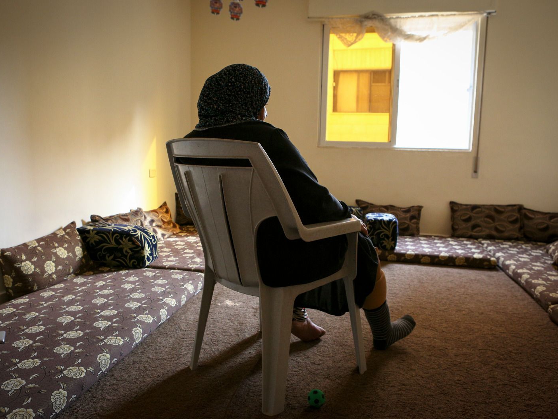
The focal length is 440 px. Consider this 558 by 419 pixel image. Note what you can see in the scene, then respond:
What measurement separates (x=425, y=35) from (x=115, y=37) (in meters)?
2.89

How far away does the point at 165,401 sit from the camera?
1579 mm

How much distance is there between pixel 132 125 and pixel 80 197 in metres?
0.92

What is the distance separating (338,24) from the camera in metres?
4.47

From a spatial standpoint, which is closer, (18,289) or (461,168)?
(18,289)

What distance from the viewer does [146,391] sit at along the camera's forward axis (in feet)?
5.38

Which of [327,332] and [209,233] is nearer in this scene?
[209,233]

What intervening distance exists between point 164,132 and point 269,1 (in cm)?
176

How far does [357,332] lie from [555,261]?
7.07 feet

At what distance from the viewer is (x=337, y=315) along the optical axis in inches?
71.7

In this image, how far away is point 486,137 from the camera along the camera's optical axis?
4.39 meters

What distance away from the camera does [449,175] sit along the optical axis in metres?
4.48

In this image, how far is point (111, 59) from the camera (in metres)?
3.39

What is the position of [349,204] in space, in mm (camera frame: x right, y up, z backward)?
(746, 56, -4725)

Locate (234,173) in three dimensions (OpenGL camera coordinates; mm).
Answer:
(-139, 114, -1392)

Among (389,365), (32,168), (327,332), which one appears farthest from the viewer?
(32,168)

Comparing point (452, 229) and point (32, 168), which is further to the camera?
point (452, 229)

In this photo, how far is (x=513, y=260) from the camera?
3414mm

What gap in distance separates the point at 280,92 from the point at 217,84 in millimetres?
3228

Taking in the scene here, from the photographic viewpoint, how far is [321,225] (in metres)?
1.46

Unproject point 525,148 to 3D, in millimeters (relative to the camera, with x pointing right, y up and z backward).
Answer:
(2357, 588, -4333)

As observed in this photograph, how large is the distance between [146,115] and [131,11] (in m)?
0.86

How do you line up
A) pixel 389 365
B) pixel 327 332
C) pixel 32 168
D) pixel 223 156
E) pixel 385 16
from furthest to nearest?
pixel 385 16 → pixel 32 168 → pixel 327 332 → pixel 389 365 → pixel 223 156
